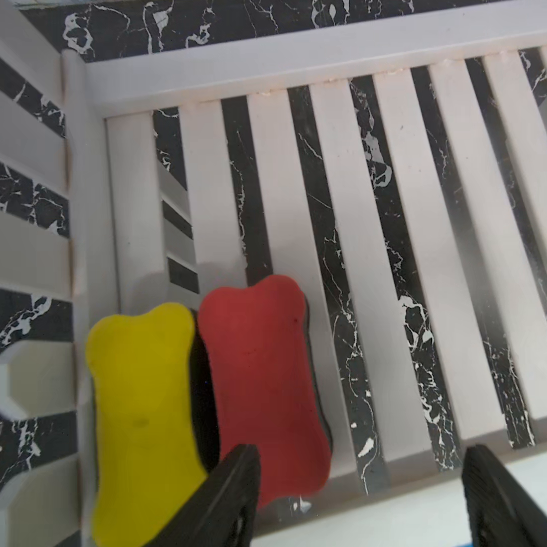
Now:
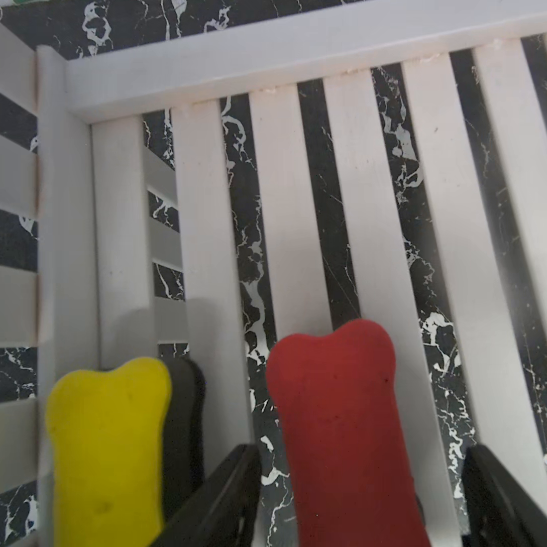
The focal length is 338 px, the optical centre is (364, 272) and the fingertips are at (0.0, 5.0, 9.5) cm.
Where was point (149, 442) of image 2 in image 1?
[178, 370]
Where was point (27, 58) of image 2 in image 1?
[55, 60]
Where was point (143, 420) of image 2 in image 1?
[172, 352]
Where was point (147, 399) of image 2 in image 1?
[175, 335]
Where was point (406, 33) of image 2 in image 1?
[375, 51]
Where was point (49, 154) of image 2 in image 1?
[77, 140]
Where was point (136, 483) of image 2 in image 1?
[168, 402]
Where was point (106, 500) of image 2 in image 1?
[142, 416]
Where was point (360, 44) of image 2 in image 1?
[339, 59]
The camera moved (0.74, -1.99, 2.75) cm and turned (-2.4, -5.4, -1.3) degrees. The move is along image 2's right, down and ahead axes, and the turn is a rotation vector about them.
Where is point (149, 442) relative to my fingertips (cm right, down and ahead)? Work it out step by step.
In image 1: (178, 370)
Lens distortion: small
Without the rotation = (178, 370) rotated by (2.4, 5.4, 1.3) degrees = (217, 347)
Shift in y = 347 − 442 = -95 px
Pixels from centre = 347 − 272 = 75 px
Depth = (focal length × move down − pixels from centre × move ahead) / shift = (338 × (-1.99) − 75 × 2.75) / (-95) = (-672.62 − 206.25) / (-95) = -878.87 / (-95) = 9.3 cm
Right of the camera ≈ -5.9 cm
Down from the camera ≈ 4.4 cm
Offset = (right, down, depth) − fingertips = (-5.9, 4.4, 9.3) − (0.0, 5.0, 9.5) = (-5.9, -0.6, -0.2) cm
If I closed now, would that point be between the fingertips? no
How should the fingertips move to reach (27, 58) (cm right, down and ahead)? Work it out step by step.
In image 1: (55, 60)
Lens distortion: small
Without the rotation = (55, 60) rotated by (2.4, 5.4, 1.3) degrees = (107, 51)
Shift in x = 107 − 27 = 80 px
Pixels from centre = 107 − 364 = -257 px
Depth = (focal length × move right − pixels from centre × move ahead) / shift = (338 × 0.74 − (-257) × 2.75) / 80 = (250.12 − (-706.75)) / 80 = 956.87 / 80 = 12.0 cm
Right of the camera ≈ -12.0 cm
Down from the camera ≈ -7.2 cm
Offset = (right, down, depth) − fingertips = (-12.0, -7.2, 12.0) − (0.0, 5.0, 9.5) = (-12.0, -12.2, 2.5) cm
If I closed now, would that point be between the fingertips? no
